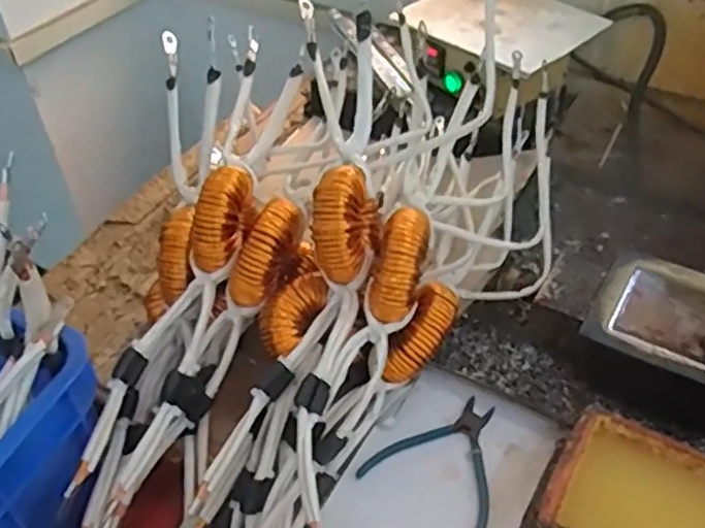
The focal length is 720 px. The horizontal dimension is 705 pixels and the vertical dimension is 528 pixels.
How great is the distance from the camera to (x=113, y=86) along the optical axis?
1.457 m

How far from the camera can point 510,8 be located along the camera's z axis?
1.080 m

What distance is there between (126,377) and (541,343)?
0.426 metres

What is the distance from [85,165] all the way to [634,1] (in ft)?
3.633

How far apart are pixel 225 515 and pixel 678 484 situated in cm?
40.8

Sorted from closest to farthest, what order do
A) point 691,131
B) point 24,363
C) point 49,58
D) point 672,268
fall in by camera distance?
point 24,363 < point 672,268 < point 691,131 < point 49,58

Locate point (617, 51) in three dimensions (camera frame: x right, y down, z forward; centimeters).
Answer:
(41.8, -33.6, 111.6)

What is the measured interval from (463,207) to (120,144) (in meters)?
1.026

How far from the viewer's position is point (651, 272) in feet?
2.411

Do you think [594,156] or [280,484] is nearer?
[280,484]

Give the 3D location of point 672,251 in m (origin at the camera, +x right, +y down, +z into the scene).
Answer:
(0.389, -0.016, 0.860)

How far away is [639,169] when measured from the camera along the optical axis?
992mm

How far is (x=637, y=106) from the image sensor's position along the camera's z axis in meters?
1.024

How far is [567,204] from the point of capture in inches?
37.17

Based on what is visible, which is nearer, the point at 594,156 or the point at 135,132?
the point at 594,156

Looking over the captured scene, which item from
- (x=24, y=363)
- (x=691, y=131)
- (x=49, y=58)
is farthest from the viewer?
(x=49, y=58)

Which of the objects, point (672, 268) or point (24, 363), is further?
point (672, 268)

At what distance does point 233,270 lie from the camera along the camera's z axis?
0.725 meters

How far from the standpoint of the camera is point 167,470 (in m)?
0.724

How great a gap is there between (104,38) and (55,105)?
162 millimetres

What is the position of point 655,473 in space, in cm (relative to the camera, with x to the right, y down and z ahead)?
(26.4, 18.3, 61.6)

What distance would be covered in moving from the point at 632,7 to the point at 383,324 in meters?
0.687

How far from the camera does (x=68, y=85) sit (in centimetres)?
139.0
